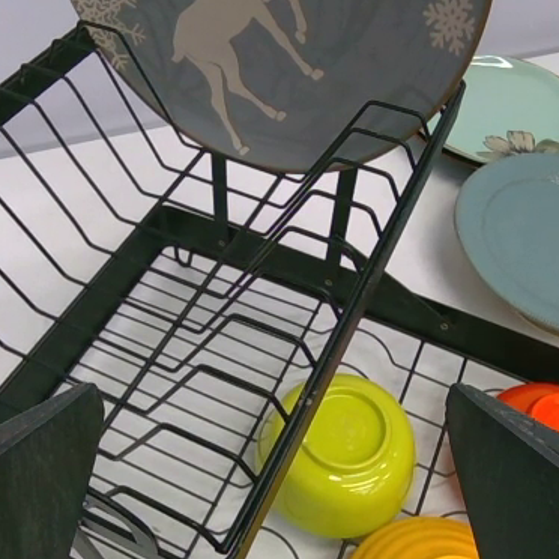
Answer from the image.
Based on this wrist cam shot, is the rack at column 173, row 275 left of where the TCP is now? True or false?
true

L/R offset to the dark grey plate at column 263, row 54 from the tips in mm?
left: 6mm

